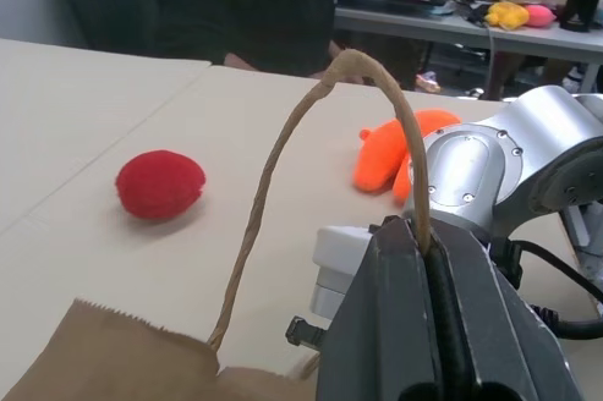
- What's the camera depth reading for the orange plush toy located at column 384, row 158 in inches? Just the number.
= 17.1
- What depth would a depth sensor at the camera report for the tan loop handle in inches? Just the number.
= 4.5
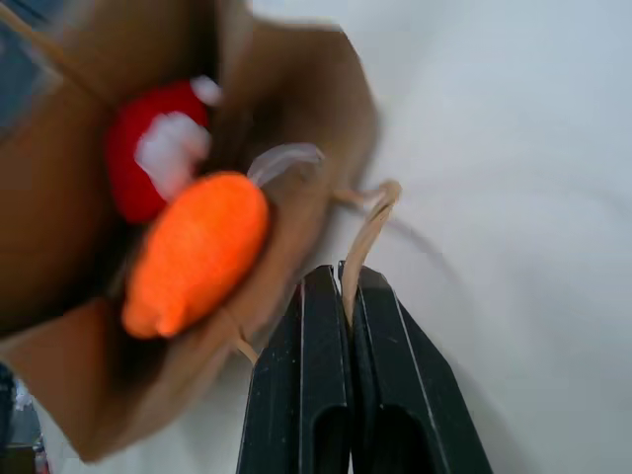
- What's the camera depth reading for the orange toy located at column 204, row 242 in inches? Just the number.
= 6.8
- What depth would a depth sensor at the camera report for the red plush toy located at column 156, row 142 in inches? Just the number.
= 7.2
